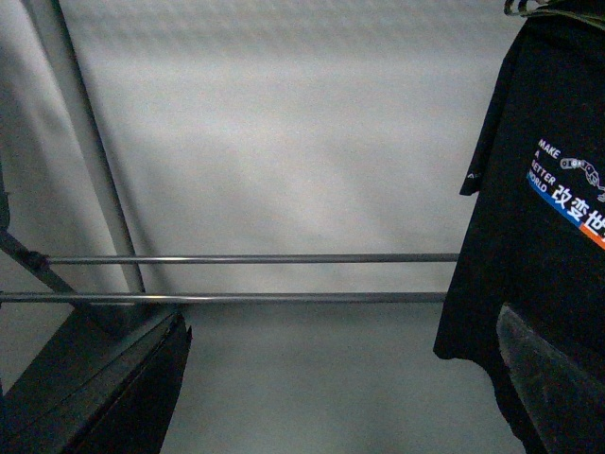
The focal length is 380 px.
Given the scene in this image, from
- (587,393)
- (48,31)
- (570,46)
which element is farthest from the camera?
(48,31)

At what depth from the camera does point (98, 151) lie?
128.5 centimetres

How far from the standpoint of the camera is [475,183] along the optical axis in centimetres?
70.8

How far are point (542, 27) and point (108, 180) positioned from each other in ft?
4.334

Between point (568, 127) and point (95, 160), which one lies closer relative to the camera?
point (568, 127)

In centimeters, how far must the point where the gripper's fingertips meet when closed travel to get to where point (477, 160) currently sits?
67.6

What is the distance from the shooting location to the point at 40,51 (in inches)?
41.52

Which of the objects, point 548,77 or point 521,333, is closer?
point 521,333

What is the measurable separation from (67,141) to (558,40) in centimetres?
130.7

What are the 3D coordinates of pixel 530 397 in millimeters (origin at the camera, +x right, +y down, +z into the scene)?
(53, 39, 87)

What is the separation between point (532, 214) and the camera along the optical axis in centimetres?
63.2

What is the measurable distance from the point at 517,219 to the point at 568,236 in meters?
0.109

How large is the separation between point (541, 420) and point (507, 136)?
652 millimetres

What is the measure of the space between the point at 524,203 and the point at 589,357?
66.3 cm

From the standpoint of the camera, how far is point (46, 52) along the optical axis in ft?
3.489

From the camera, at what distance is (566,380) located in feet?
0.250

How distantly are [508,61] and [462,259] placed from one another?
14.93 inches

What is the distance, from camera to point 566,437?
7.8 centimetres

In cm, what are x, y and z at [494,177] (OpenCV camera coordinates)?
(34.4, -9.7, 67.1)

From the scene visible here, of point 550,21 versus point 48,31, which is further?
point 48,31

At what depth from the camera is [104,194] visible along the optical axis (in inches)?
52.61

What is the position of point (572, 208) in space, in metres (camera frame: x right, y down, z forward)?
(0.402, -0.034, 0.555)

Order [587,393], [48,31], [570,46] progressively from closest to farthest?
[587,393], [570,46], [48,31]

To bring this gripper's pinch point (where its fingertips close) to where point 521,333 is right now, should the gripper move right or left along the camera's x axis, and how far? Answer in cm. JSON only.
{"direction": "right", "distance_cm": 4.4}

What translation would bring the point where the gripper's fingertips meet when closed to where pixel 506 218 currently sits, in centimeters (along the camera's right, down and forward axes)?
(36.7, -4.6, 58.9)

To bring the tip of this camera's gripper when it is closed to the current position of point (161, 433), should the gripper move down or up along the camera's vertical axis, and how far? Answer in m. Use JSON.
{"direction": "down", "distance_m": 0.024}

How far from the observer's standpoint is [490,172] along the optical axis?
0.675 metres
